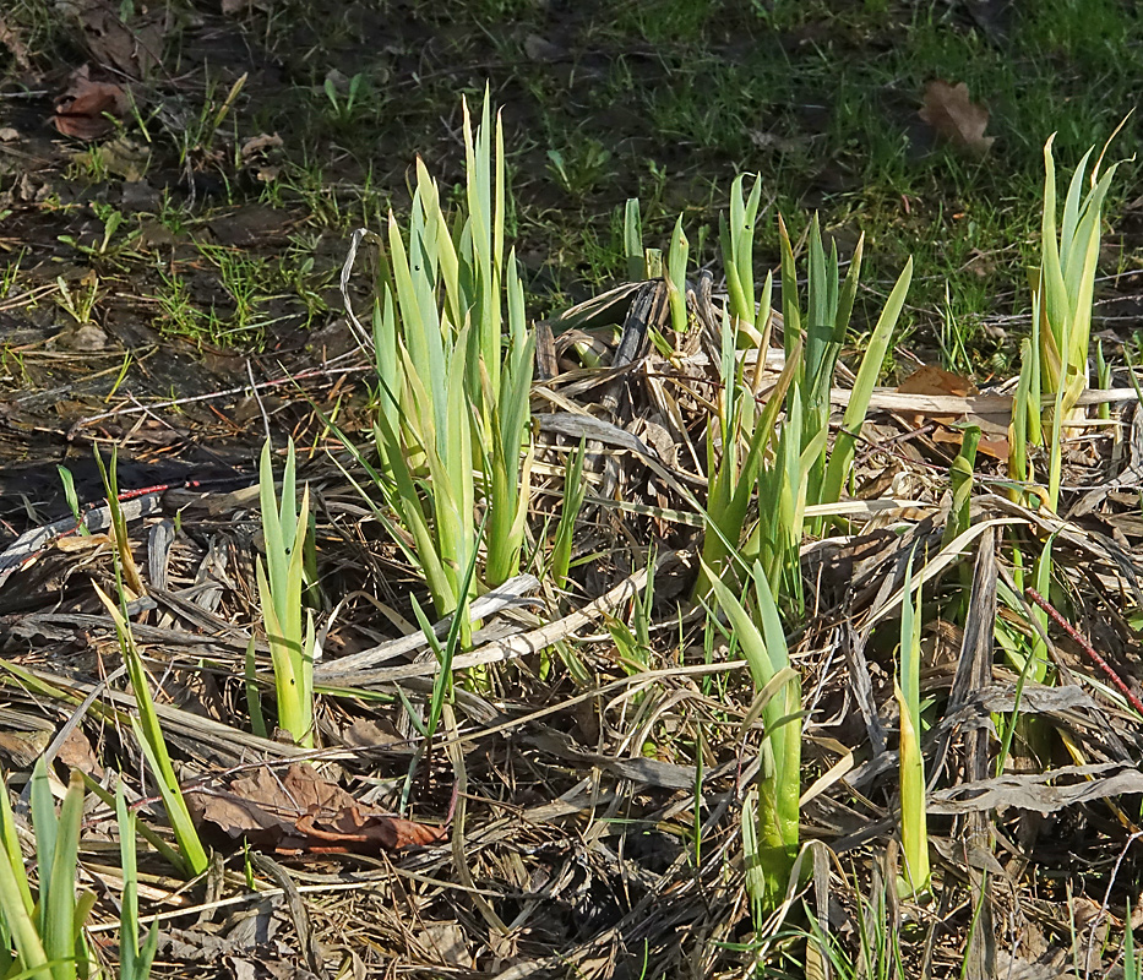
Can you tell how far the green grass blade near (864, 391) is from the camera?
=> 97.2 centimetres
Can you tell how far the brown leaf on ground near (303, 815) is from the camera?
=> 87.9 centimetres
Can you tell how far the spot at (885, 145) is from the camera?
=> 157.2 centimetres
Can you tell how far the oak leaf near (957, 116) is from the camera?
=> 158.9 centimetres
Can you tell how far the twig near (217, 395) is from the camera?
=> 125.5 centimetres
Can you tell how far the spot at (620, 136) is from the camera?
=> 164.7 centimetres
